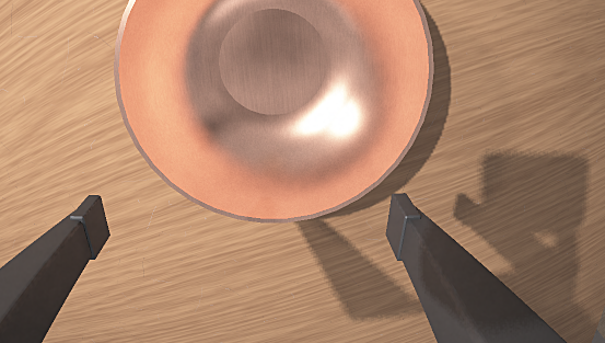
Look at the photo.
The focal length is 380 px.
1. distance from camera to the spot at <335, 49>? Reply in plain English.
From the viewpoint of this photo, the spot at <335, 49> is 9 inches away.
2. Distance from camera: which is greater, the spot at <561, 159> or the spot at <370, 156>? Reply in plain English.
Of the spot at <561, 159> and the spot at <370, 156>, the one with the larger depth is the spot at <561, 159>.
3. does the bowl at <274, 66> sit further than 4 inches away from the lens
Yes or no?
yes
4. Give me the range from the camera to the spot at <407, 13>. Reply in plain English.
The distance from the camera to the spot at <407, 13> is 7 inches.
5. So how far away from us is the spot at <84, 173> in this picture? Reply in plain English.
Relative to the camera, the spot at <84, 173> sits at a depth of 10 inches.
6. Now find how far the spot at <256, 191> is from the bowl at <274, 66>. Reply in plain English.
From the bowl at <274, 66> to the spot at <256, 191> it is 3 inches.
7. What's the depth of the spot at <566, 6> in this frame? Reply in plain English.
The z-distance from the camera to the spot at <566, 6> is 9 inches.
